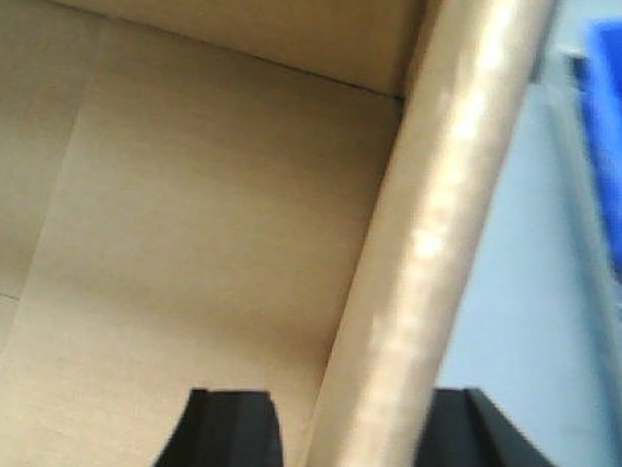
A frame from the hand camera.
**Question:** dist the surface at (x=249, y=47) to the surface at (x=281, y=253)? Roughly is fine. Don't use digits.
**Answer:** Three inches.

**Question:** From where this photo was taken, how far away is the surface at (x=92, y=358)? Roughly is fine. Don't use digits.
**Answer:** Eleven inches.

**Question:** In this picture, how far from the camera is the surface at (x=281, y=253)? Roughly is fine. Don't use digits.
**Answer:** Thirteen inches.

